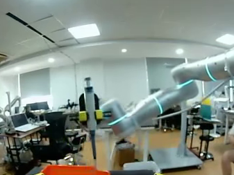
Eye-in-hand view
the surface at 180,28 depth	301.6 centimeters
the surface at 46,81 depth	528.5 centimeters
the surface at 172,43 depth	384.8 centimeters
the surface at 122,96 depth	524.2 centimeters
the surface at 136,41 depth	378.0 centimeters
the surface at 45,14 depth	208.8 centimeters
